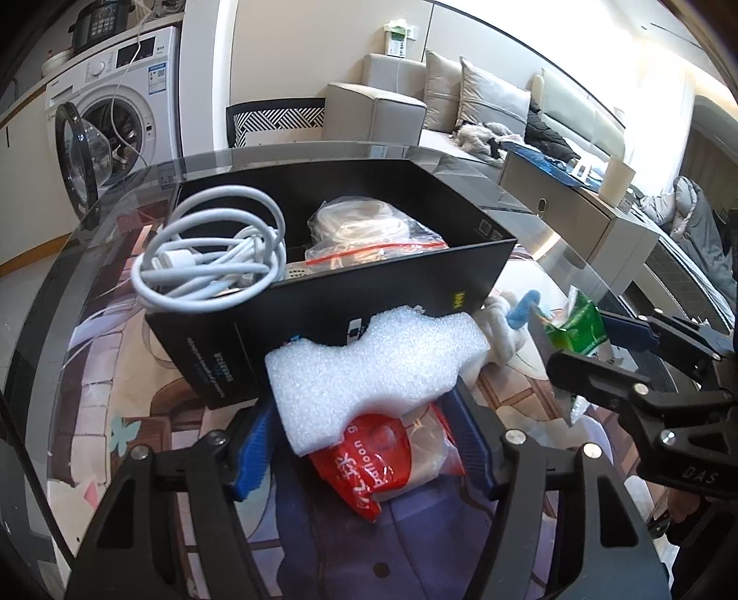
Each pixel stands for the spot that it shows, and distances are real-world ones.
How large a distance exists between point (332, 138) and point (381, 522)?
1.400 meters

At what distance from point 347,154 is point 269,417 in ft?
1.671

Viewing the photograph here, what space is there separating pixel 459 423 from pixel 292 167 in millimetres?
176

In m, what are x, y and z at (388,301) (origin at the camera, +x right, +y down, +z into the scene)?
(0.009, -0.002, 0.124)

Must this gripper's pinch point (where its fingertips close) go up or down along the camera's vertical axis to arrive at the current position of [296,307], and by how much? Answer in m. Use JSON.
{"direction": "up", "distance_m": 0.035}

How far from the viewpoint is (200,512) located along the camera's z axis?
43 millimetres

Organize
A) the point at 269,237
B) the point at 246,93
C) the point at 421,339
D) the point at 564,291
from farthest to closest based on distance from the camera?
1. the point at 246,93
2. the point at 564,291
3. the point at 421,339
4. the point at 269,237

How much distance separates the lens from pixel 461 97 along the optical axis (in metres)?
1.053

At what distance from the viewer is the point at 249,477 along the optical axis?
0.065 meters

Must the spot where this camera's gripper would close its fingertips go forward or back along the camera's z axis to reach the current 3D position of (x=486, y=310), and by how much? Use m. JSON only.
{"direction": "forward", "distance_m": 0.028}

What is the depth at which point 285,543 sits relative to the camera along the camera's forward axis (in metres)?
0.087

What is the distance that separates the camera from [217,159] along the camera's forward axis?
15.52 inches

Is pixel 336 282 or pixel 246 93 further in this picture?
pixel 246 93

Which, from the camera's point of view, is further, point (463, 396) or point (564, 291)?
point (564, 291)

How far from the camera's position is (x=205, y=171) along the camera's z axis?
0.367 meters

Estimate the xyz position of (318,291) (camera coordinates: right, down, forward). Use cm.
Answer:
(-1.7, -0.5, 10.0)

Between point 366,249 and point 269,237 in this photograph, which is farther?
point 366,249

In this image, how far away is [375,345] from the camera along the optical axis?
106 mm

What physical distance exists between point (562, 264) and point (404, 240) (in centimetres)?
26.1

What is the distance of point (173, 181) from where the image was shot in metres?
0.318

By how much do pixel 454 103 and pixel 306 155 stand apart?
114.4cm

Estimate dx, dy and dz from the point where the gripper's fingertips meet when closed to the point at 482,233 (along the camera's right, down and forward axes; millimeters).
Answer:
(71, -80, 29)

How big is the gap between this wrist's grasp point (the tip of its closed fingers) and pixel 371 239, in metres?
0.073

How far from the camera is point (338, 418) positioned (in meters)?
0.088

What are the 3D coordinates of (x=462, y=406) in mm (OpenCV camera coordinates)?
(34, 35, 93)

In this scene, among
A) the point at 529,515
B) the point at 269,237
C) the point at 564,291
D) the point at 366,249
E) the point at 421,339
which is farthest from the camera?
the point at 564,291

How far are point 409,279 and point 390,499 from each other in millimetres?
101
